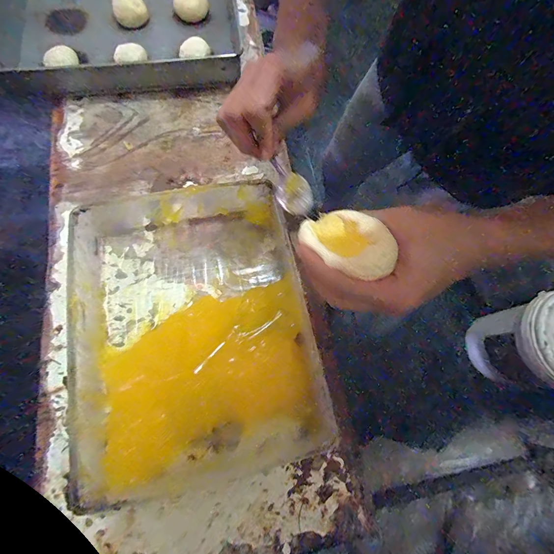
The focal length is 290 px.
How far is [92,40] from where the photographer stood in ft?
1.975

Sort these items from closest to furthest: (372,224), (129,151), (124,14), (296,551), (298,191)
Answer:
1. (372,224)
2. (298,191)
3. (296,551)
4. (129,151)
5. (124,14)

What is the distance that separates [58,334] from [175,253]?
19.1 centimetres

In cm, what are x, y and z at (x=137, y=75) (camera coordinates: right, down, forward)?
(-25.3, -36.6, 53.4)

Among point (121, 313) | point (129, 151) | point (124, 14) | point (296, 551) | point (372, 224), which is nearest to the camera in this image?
point (372, 224)

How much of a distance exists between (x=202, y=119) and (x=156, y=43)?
0.219 metres

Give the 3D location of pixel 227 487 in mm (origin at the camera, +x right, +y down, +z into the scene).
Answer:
(-61, 259, 362)

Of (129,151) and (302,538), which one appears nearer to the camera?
(302,538)

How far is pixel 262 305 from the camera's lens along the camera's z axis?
16.49 inches

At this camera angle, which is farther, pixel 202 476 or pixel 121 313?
pixel 121 313

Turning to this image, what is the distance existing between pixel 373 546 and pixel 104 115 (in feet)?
2.460

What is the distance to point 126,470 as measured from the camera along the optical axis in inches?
13.97

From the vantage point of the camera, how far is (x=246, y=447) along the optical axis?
0.375 meters

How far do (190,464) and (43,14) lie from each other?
2.801 ft

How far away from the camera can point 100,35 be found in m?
0.604

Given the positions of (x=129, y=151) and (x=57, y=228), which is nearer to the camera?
(x=57, y=228)

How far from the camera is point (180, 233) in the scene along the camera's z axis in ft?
1.518

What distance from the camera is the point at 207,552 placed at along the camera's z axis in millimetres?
339

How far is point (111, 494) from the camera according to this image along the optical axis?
1.117 ft

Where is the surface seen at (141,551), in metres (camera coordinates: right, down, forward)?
(-0.154, 0.313, 0.335)

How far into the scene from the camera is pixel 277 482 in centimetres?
36.4

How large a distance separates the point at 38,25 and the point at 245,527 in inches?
36.52

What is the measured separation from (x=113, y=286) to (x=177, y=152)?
255 mm
